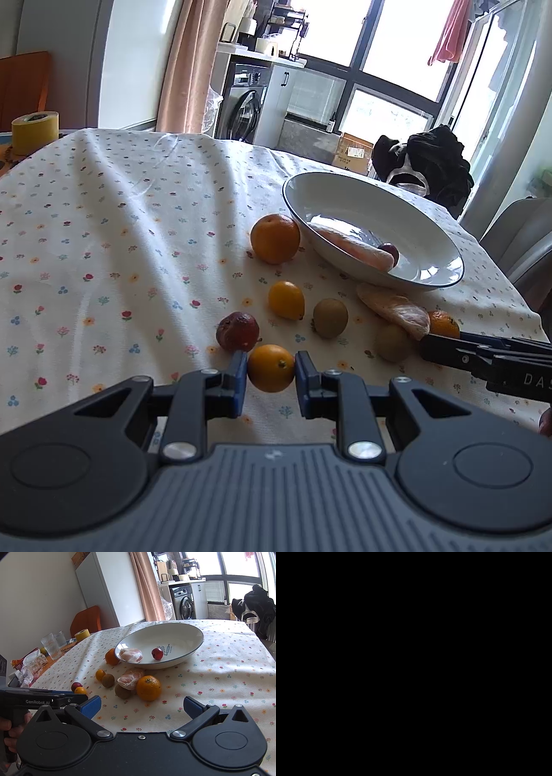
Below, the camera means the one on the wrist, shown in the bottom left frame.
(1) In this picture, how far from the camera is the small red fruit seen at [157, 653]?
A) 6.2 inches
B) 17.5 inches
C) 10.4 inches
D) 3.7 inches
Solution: C)
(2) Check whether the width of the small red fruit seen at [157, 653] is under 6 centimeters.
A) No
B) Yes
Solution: B)
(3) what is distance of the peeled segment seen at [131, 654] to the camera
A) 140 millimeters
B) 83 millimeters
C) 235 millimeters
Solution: C)
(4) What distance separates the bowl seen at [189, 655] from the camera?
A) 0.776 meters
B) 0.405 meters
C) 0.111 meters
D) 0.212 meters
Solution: D)
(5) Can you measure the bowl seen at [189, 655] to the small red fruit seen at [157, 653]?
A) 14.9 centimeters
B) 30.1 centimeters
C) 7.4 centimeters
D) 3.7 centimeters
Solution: C)
